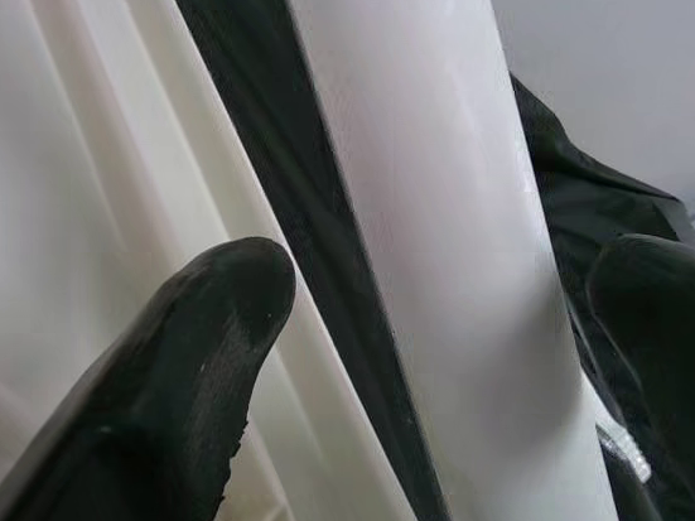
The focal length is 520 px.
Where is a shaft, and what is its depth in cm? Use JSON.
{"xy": [432, 246], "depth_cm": 8.4}
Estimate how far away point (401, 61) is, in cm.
8.1
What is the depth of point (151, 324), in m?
0.064
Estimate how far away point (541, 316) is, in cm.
8.8
